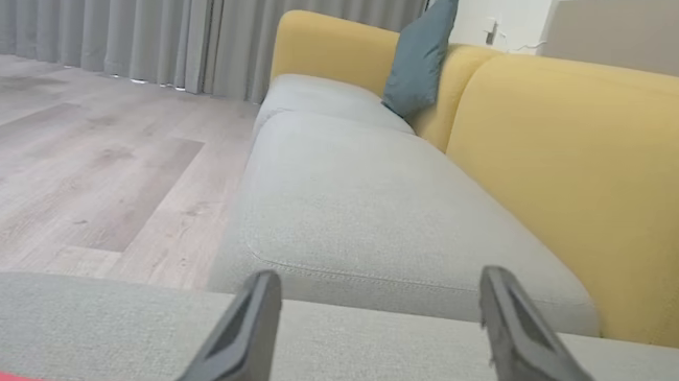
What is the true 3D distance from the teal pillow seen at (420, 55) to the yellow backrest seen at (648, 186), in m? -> 1.30
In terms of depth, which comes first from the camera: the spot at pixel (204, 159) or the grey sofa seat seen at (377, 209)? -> grey sofa seat seen at (377, 209)
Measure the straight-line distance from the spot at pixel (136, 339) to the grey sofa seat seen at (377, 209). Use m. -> 0.48
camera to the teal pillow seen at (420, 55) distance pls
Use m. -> 1.93
